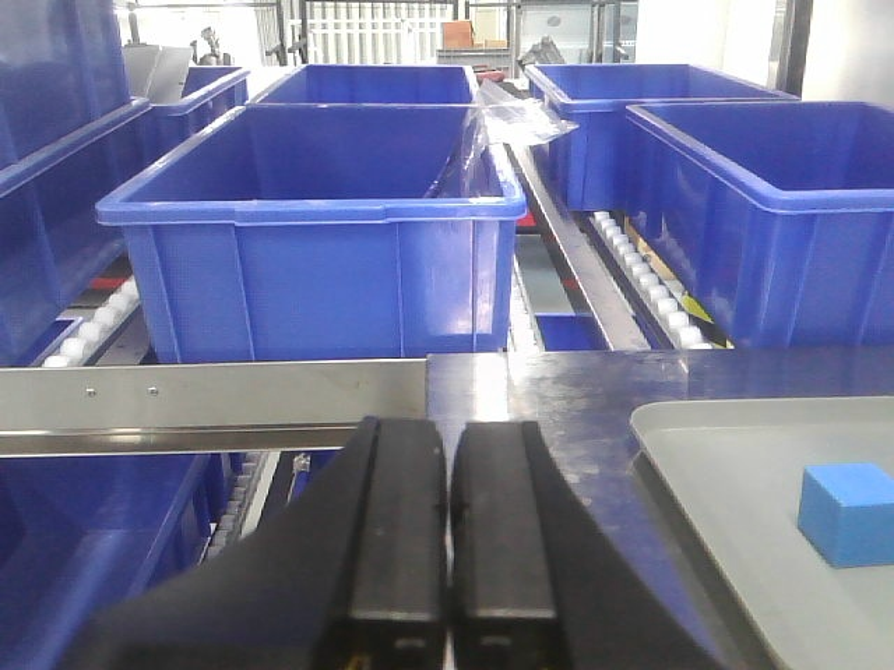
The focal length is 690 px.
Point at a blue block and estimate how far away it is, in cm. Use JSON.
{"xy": [848, 512], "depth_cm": 31.4}
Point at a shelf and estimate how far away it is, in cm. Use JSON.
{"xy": [211, 398], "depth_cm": 62.8}
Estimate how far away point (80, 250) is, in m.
0.767
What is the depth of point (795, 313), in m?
0.619
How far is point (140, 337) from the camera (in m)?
0.686
